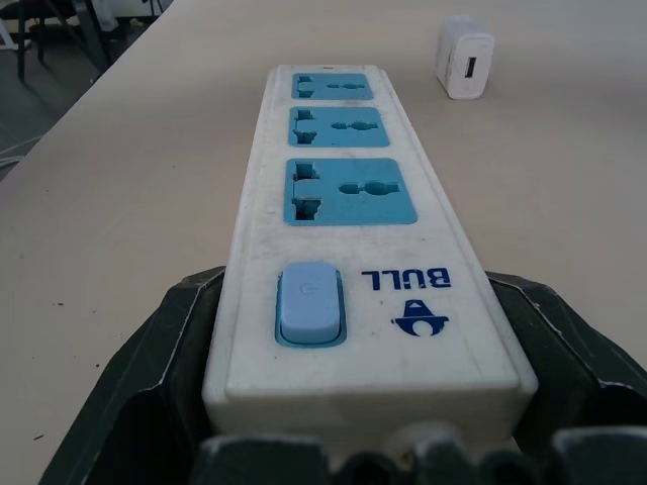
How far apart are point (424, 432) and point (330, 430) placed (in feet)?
0.051

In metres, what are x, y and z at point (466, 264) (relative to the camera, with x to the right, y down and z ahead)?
(0.030, 0.005, 0.081)

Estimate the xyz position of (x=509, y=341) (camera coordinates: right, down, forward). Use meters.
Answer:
(0.032, 0.017, 0.067)

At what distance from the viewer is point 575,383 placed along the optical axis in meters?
0.059

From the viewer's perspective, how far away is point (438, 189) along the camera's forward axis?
4.13 inches

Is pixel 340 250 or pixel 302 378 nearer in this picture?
pixel 302 378

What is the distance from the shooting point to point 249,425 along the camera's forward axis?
0.063 m

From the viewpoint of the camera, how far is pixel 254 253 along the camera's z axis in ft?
0.272

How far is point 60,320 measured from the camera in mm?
117

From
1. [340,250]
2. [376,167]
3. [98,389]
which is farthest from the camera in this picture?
[376,167]

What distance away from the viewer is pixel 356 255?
0.270ft

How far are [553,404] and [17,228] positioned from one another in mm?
179

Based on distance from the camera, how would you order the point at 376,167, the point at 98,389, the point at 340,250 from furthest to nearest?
the point at 376,167
the point at 340,250
the point at 98,389

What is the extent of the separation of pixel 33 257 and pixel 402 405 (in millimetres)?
138

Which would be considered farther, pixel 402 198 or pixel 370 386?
pixel 402 198

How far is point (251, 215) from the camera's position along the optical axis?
9.5 cm

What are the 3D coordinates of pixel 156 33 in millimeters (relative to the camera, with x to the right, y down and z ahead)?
(-150, -193, 365)

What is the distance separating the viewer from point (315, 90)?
6.43 inches

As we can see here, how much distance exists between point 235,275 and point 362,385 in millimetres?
32

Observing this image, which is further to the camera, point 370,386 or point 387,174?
point 387,174

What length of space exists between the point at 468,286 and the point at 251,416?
0.149 ft

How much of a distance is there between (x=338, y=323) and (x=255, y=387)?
0.054ft

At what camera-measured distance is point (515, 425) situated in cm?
6.7
